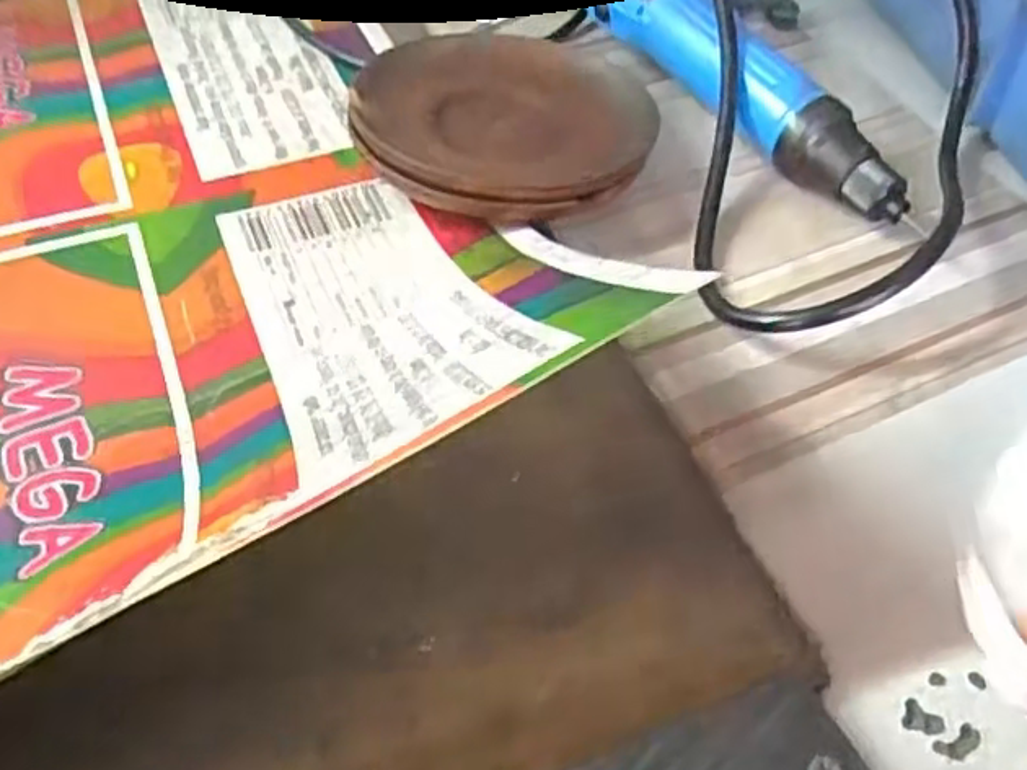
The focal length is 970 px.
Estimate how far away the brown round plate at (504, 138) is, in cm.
39.2
